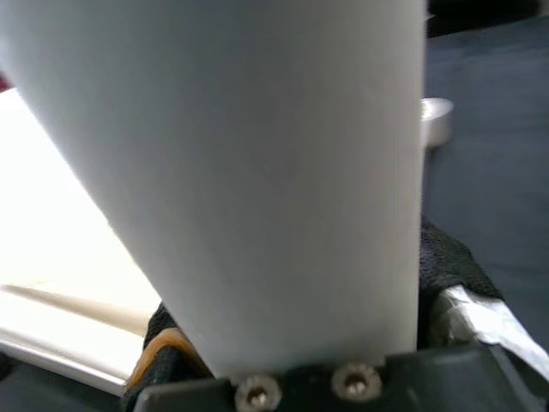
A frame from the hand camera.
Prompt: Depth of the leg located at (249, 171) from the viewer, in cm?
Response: ~4.5 cm

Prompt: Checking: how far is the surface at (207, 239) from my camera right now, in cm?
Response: ~5.1 cm

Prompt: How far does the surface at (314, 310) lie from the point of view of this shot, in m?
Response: ~0.061 m

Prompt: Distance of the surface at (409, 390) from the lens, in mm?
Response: ~56 mm

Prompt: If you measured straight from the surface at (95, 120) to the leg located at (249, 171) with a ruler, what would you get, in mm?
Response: ~20 mm

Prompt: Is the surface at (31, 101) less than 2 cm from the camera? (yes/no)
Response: No

